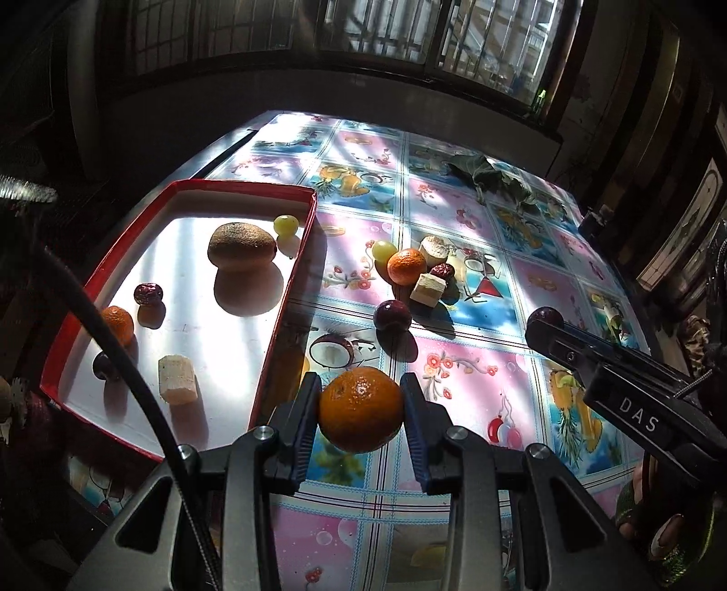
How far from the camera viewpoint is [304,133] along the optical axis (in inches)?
18.69

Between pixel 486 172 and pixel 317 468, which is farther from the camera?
pixel 486 172

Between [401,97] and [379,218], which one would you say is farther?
[401,97]

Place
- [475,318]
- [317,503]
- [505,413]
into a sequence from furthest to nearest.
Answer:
[475,318] → [505,413] → [317,503]

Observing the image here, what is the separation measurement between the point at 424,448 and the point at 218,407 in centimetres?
15.4

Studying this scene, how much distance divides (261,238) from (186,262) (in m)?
0.091

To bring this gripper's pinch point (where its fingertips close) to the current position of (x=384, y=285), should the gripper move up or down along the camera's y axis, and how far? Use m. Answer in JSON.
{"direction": "up", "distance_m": 0.056}

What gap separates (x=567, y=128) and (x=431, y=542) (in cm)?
171.6

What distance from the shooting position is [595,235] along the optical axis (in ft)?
1.404

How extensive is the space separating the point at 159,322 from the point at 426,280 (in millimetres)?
237

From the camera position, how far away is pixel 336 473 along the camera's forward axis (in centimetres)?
15.8

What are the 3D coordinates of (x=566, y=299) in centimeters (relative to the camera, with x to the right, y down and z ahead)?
(28.0, -1.1, 30.6)

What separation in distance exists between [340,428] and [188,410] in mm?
133

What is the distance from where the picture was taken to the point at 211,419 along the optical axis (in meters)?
0.161

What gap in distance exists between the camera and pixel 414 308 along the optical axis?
25.3 centimetres

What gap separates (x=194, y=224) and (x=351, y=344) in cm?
23.2

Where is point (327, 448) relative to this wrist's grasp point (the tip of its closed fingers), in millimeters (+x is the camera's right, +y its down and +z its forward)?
(-21, 58, 37)

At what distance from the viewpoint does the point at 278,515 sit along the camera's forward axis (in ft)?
0.436

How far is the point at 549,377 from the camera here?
0.227 meters

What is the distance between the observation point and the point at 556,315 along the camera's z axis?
5.91 inches

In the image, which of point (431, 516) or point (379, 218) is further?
point (379, 218)

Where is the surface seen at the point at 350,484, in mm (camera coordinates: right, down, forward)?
(-7, 113, 154)

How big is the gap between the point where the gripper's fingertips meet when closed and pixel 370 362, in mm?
82

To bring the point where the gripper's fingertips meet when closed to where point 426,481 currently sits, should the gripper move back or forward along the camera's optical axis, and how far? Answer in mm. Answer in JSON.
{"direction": "back", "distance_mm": 69}

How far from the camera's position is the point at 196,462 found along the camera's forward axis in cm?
6.1

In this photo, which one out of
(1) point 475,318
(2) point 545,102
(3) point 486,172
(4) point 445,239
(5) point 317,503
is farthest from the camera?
(2) point 545,102

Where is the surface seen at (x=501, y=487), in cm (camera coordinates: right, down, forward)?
(4.1, 5.2, 6.1)
